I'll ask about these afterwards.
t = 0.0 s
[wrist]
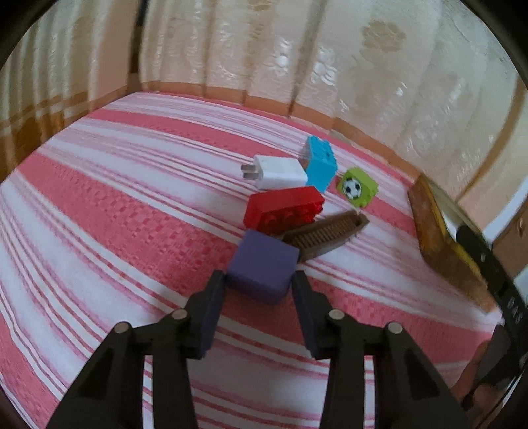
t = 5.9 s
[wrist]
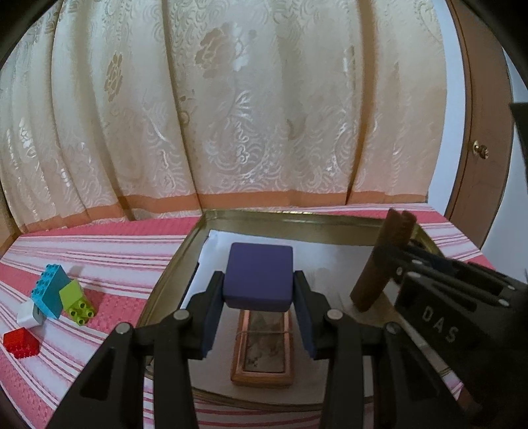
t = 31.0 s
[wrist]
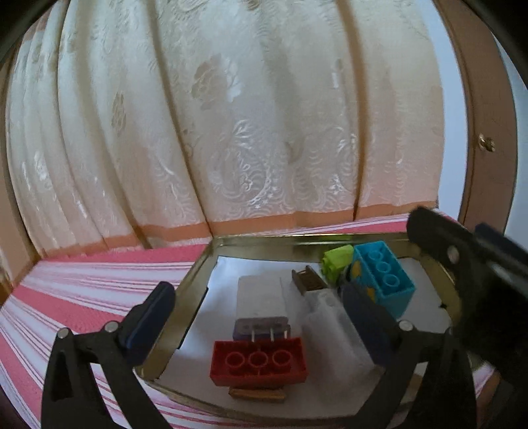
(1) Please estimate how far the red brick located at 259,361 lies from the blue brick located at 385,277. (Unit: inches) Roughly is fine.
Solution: approx 4 inches
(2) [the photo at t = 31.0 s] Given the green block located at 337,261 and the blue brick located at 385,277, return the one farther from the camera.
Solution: The green block is further.
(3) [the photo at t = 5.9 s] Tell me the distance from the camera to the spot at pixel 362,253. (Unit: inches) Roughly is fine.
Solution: The spot at pixel 362,253 sits about 9 inches away.
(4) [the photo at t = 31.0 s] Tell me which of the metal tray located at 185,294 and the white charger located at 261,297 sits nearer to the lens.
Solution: The white charger is closer to the camera.
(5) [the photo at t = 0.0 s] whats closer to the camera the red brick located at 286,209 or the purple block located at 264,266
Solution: The purple block sits closer.
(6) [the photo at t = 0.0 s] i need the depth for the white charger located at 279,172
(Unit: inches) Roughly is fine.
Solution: 7 inches.
